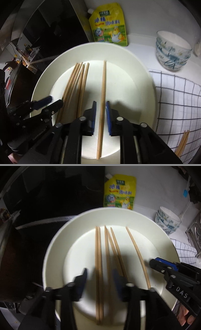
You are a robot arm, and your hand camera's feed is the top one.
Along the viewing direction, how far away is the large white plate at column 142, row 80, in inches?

about 5.0 in

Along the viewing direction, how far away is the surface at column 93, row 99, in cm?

about 17.1 cm

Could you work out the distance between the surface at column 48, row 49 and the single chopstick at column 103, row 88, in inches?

about 15.4 in

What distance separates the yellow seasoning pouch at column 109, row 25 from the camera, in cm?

about 21.0 cm

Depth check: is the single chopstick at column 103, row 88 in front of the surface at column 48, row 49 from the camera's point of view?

yes

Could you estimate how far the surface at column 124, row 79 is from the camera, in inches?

about 6.8 in

